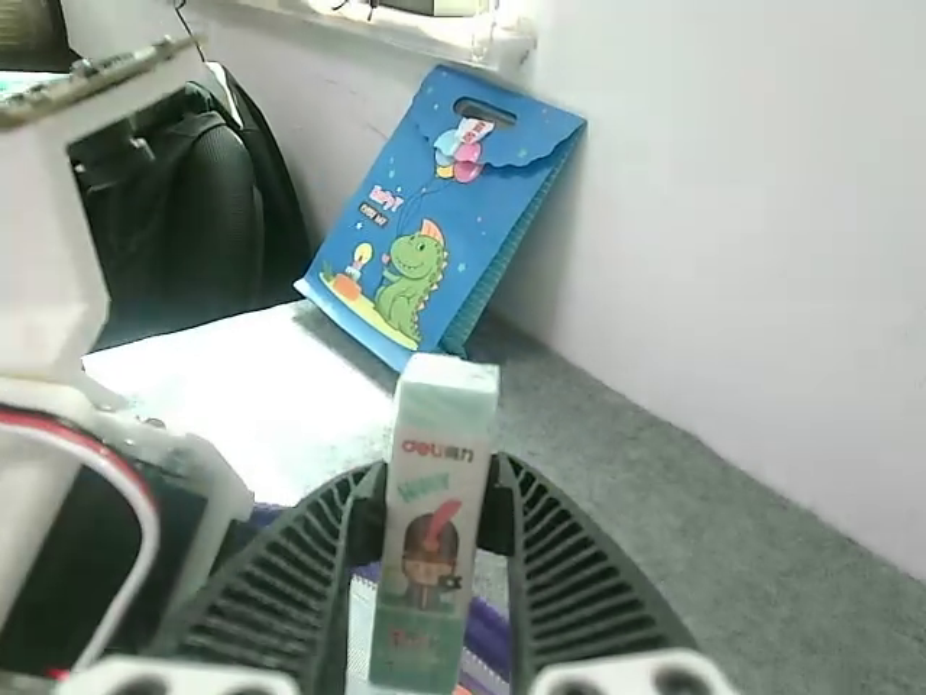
Comparing how far the blue dinosaur gift bag and the upright pale green eraser are from the camera, the nearer is the upright pale green eraser.
